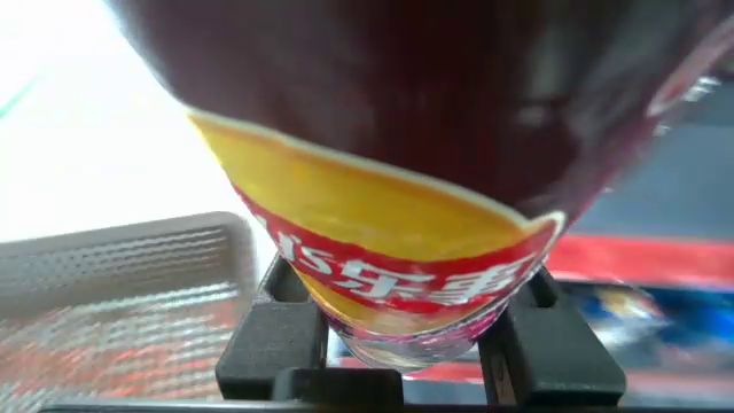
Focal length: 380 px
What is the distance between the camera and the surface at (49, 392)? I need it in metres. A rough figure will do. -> 0.32
